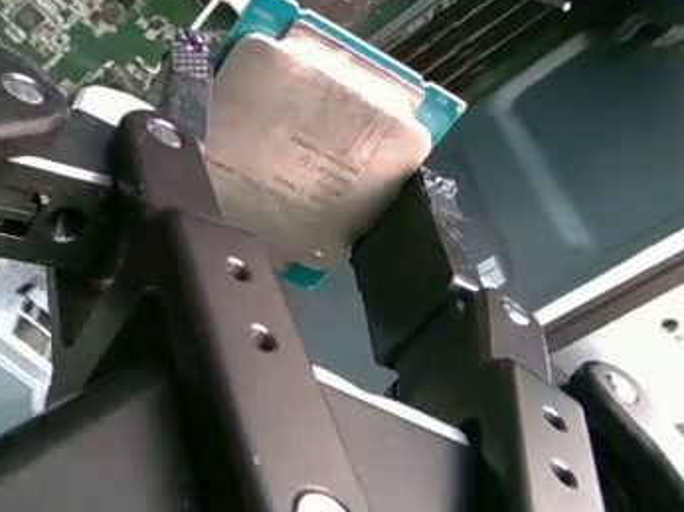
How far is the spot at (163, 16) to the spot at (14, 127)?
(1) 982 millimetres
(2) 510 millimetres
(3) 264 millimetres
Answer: (3) 264 millimetres
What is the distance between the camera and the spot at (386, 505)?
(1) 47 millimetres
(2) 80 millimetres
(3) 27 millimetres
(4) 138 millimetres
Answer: (2) 80 millimetres
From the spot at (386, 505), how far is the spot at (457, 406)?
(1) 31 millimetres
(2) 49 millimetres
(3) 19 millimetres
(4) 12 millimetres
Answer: (1) 31 millimetres
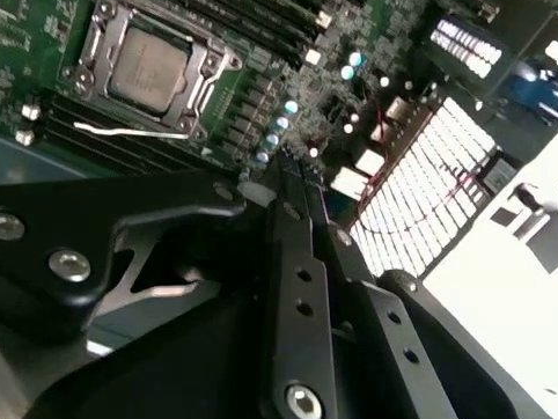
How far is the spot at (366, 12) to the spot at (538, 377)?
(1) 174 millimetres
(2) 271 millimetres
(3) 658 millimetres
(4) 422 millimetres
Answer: (4) 422 millimetres
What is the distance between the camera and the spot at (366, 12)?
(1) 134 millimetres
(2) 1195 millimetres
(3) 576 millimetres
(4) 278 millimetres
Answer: (4) 278 millimetres
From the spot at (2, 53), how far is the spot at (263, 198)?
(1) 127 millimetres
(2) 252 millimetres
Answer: (2) 252 millimetres
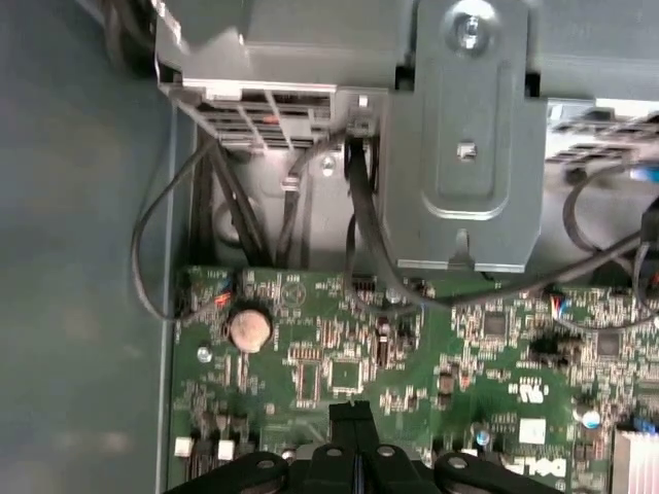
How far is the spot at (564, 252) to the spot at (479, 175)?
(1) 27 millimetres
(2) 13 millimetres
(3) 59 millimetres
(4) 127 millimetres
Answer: (4) 127 millimetres
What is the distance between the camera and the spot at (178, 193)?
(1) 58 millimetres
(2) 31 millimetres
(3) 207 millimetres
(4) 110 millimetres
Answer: (3) 207 millimetres
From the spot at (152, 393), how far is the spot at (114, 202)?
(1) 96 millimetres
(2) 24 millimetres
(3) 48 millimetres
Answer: (1) 96 millimetres
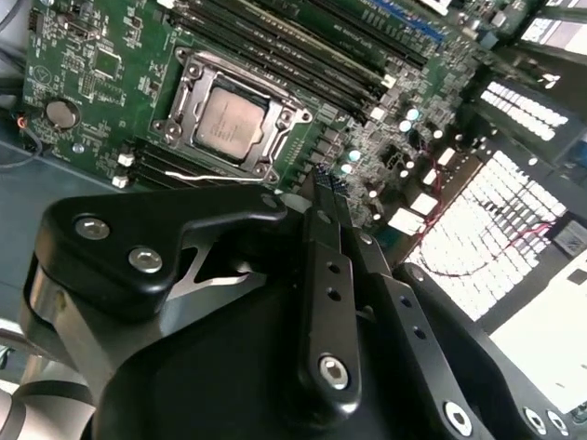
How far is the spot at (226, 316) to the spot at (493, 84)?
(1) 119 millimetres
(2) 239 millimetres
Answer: (2) 239 millimetres
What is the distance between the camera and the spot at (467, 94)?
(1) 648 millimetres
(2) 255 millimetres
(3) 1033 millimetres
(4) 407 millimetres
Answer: (2) 255 millimetres
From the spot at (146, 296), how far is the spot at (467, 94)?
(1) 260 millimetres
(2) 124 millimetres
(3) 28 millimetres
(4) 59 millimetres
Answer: (1) 260 millimetres
